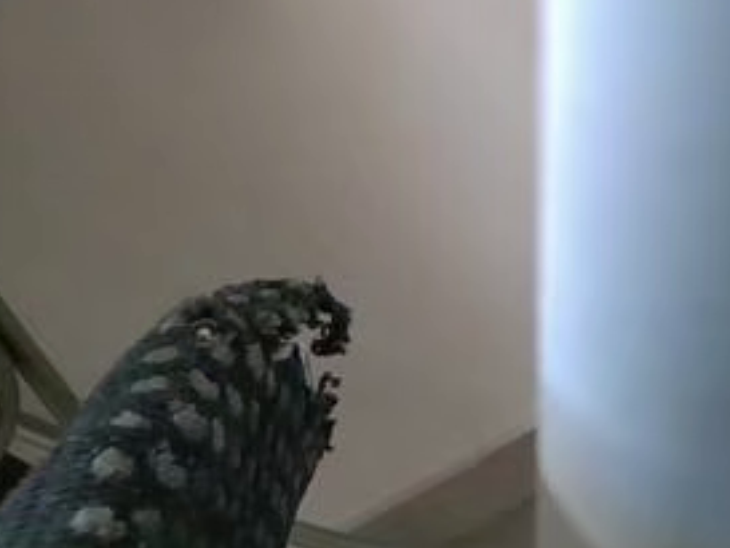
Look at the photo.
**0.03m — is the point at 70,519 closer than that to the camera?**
no

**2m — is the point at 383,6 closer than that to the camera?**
yes

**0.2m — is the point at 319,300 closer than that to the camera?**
yes

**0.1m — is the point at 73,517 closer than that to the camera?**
yes

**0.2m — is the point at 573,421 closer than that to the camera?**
yes

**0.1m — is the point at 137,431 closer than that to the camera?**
yes

